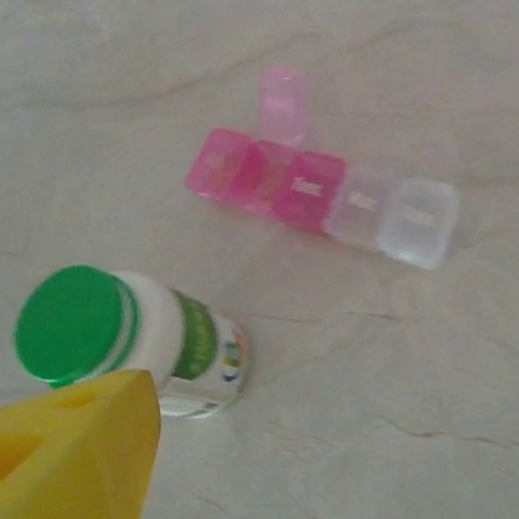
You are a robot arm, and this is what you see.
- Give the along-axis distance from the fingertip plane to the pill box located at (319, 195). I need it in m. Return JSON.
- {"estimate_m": 0.183}
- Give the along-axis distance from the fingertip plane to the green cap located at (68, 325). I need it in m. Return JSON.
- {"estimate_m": 0.082}
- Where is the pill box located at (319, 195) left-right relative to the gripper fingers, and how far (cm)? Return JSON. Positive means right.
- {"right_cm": -1.3}
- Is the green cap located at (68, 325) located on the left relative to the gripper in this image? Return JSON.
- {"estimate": true}
